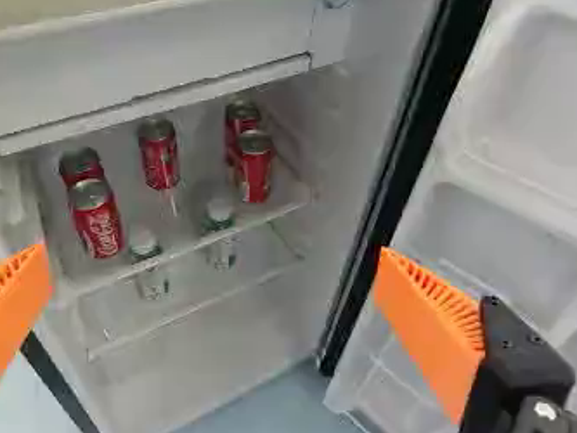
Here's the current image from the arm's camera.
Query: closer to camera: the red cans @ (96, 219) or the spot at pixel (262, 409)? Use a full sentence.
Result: For the red cans @ (96, 219) versus the spot at pixel (262, 409), closer to the camera is the red cans @ (96, 219).
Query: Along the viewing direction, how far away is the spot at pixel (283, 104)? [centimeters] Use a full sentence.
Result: The spot at pixel (283, 104) lies at roughly 63.7 cm from the camera.
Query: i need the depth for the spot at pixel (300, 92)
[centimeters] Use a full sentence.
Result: The spot at pixel (300, 92) sits 59.0 cm from the camera.
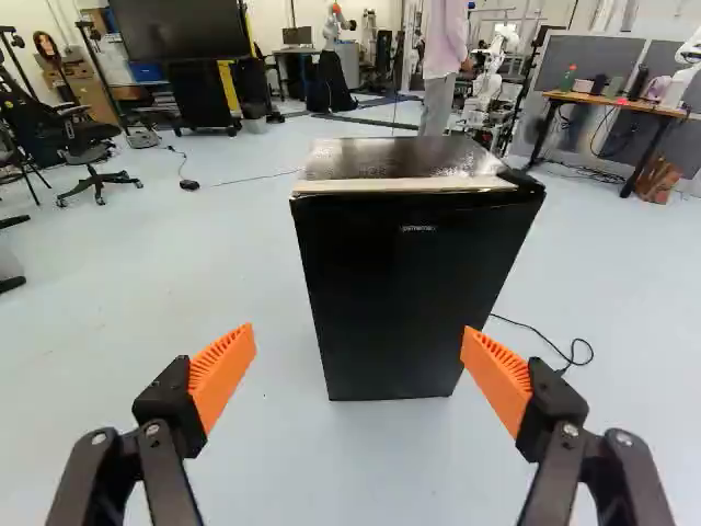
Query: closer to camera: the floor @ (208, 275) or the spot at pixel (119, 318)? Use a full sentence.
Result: For the floor @ (208, 275) versus the spot at pixel (119, 318), closer to the camera is the spot at pixel (119, 318).
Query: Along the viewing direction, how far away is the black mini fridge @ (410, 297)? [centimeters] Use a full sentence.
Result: The black mini fridge @ (410, 297) lies at roughly 62.9 cm from the camera.
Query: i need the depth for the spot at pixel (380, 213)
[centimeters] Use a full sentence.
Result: The spot at pixel (380, 213) sits 48.4 cm from the camera.
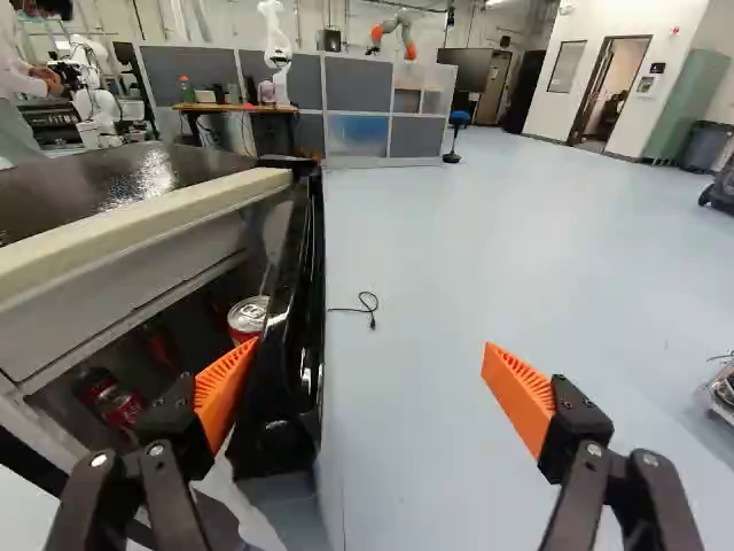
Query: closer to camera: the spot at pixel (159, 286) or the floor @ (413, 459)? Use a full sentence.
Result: For the spot at pixel (159, 286) versus the floor @ (413, 459), closer to the camera is the spot at pixel (159, 286).
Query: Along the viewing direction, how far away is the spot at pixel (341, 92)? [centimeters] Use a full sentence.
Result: The spot at pixel (341, 92) lies at roughly 317.0 cm from the camera.
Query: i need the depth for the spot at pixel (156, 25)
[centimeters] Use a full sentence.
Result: The spot at pixel (156, 25) sits 547.9 cm from the camera.
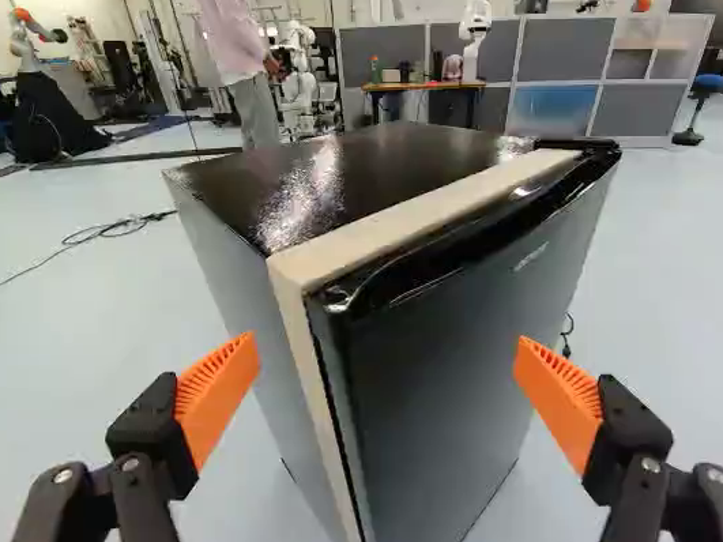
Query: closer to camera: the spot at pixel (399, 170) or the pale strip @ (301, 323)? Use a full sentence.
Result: For the spot at pixel (399, 170) versus the pale strip @ (301, 323), closer to the camera is the pale strip @ (301, 323).
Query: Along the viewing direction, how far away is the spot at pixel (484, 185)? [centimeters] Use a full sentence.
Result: The spot at pixel (484, 185) lies at roughly 32.8 cm from the camera.
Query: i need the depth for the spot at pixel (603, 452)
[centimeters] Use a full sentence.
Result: The spot at pixel (603, 452) sits 10.4 cm from the camera.
